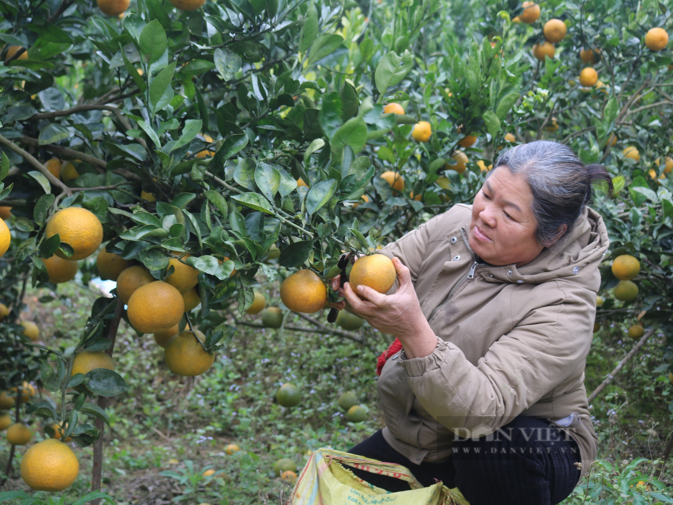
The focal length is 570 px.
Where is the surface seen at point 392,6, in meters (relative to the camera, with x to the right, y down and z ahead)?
(0.32, -1.41, 3.25)

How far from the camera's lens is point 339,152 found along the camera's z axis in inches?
50.9

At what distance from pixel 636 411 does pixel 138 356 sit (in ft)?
11.3

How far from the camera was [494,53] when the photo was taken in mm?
2084

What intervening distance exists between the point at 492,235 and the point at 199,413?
2921 millimetres

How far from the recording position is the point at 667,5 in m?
2.67

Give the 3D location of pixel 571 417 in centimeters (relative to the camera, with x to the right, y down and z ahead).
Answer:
(68, 48, 164)

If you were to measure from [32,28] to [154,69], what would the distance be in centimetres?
57

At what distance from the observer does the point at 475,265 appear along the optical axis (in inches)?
66.3

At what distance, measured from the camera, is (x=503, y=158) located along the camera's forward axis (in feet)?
5.31

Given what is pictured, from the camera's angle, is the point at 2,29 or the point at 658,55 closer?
the point at 2,29

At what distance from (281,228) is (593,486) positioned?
141 cm

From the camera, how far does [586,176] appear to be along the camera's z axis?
1.57 metres

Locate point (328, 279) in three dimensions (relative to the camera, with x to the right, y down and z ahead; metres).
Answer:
(-0.02, 0.07, 1.44)

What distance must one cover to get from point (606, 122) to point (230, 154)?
5.23 ft

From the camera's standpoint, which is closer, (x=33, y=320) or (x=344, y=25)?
(x=344, y=25)

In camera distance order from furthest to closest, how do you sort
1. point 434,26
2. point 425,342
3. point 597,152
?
point 434,26 → point 597,152 → point 425,342

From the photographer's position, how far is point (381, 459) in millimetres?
1863

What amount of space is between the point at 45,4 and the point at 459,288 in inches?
60.2

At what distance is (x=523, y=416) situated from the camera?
1611mm

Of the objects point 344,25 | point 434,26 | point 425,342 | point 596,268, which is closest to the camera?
point 425,342

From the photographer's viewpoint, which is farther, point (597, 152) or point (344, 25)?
point (344, 25)

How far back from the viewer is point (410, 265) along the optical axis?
1.88 m
